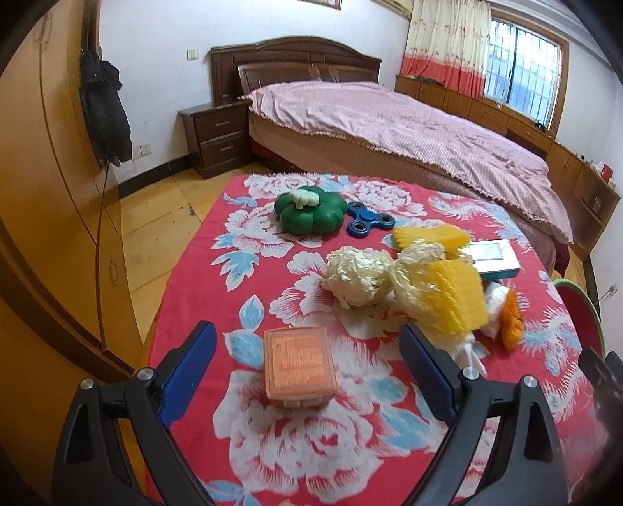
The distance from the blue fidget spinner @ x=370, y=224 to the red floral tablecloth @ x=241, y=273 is 172 millimeters.
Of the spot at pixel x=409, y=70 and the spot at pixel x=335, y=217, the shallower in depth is the spot at pixel x=335, y=217.
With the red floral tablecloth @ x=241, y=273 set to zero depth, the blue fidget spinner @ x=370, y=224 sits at 55 millimeters.
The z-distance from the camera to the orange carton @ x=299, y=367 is 138 millimeters.
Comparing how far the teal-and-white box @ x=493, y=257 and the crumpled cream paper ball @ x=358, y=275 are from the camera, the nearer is the crumpled cream paper ball.
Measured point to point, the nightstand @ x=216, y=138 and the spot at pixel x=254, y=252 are 1480 millimeters apart.
